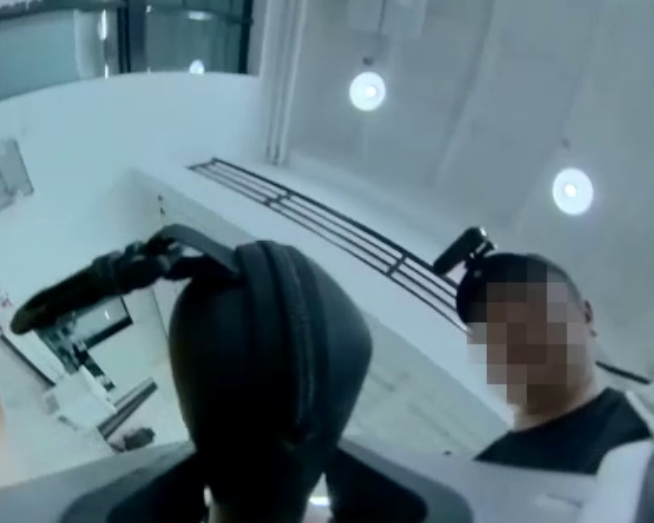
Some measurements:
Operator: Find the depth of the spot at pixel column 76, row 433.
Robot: 1.834 meters
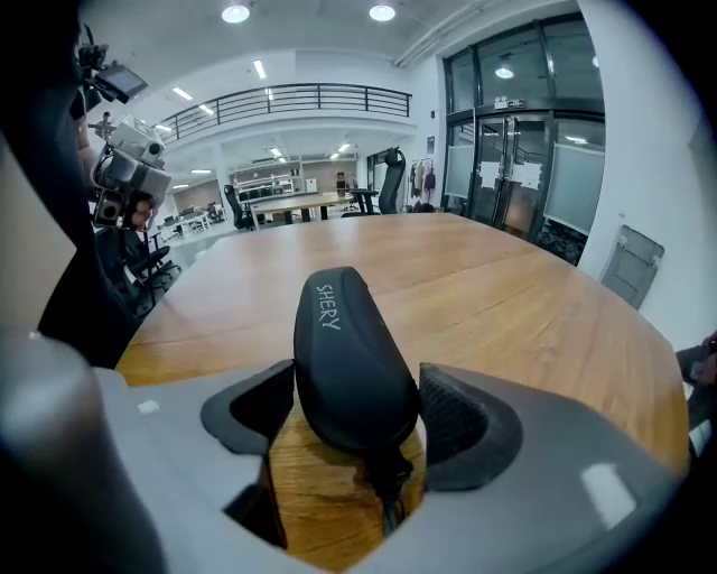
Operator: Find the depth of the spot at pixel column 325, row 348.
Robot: 0.101 meters
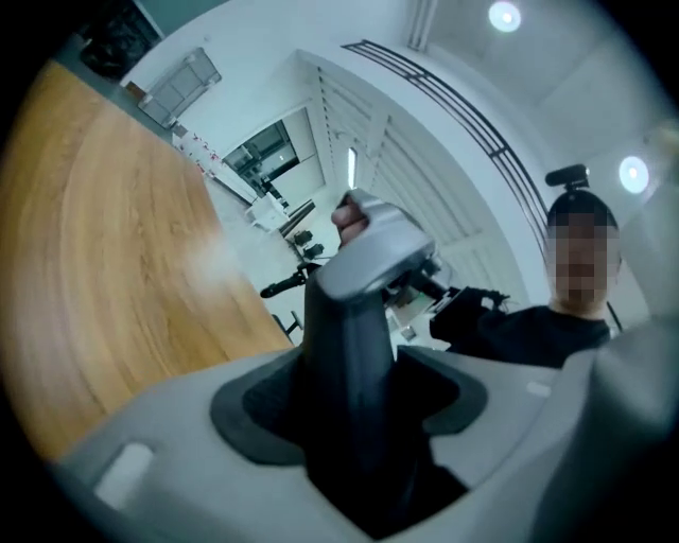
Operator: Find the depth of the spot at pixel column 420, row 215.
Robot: 2.285 meters
